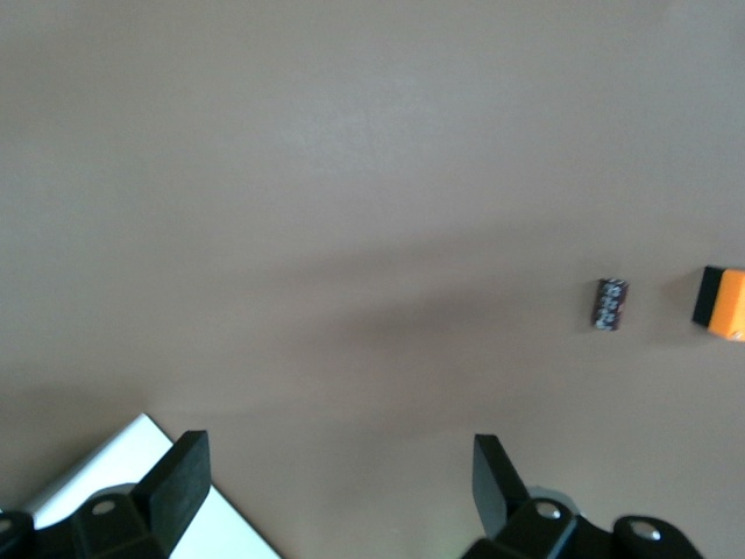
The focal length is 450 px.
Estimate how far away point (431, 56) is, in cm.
51.3
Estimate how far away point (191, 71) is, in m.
0.517
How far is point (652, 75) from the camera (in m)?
0.515
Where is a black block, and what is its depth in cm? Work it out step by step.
Pixel: (611, 303)
Endpoints: (603, 330), (614, 279)
Span in pixels = √((614 - 603)² + (330 - 279)²) = 52 px
Physical span ≈ 6.5 cm
Distance = focal length × physical span / span in pixels = 450 × 6.5 / 52 = 56.2 cm
